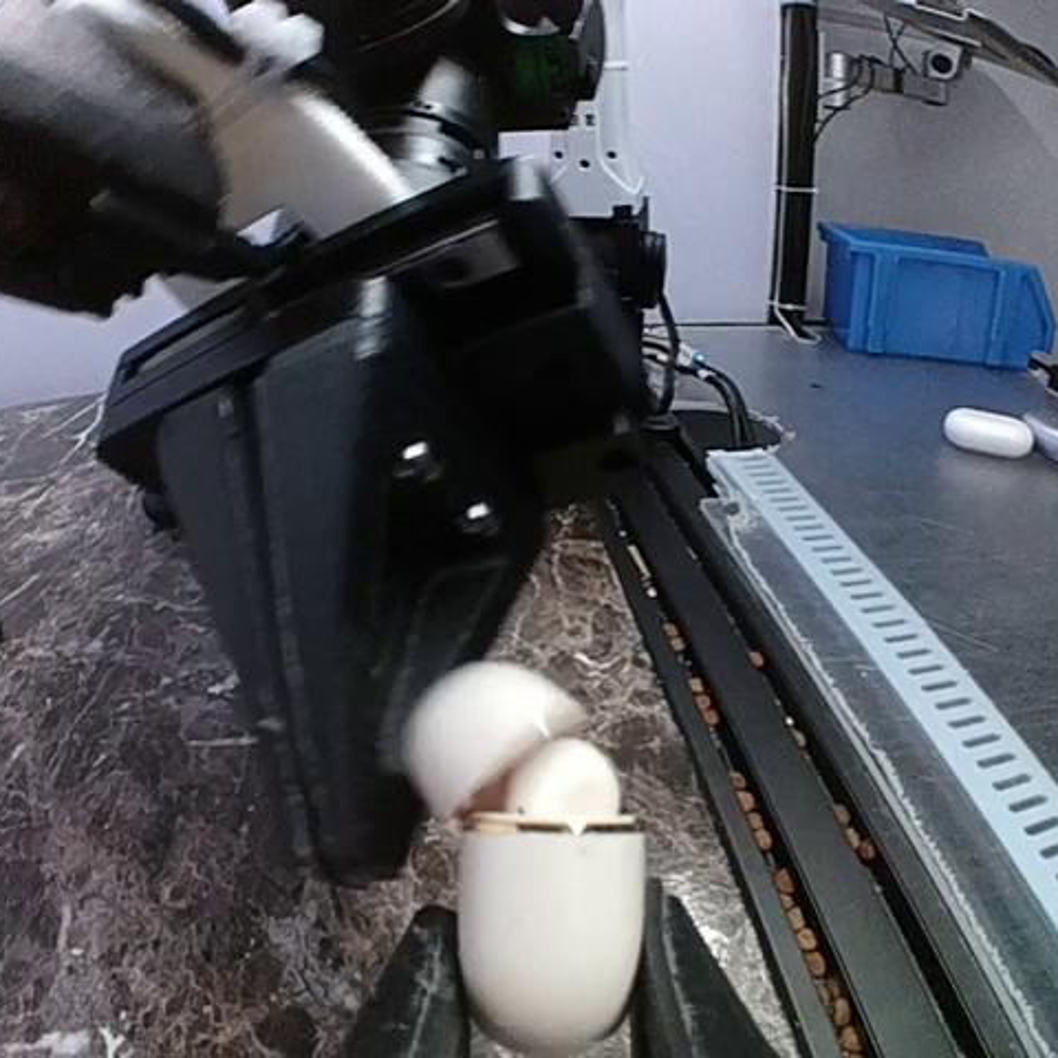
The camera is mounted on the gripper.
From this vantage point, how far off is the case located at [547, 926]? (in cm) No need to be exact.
About 7 centimetres from the camera.

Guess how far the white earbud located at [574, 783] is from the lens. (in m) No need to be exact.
Close to 0.08 metres.

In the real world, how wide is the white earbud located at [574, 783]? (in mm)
Just about 12 millimetres.

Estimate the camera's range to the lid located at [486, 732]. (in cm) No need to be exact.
Roughly 9 centimetres from the viewpoint.

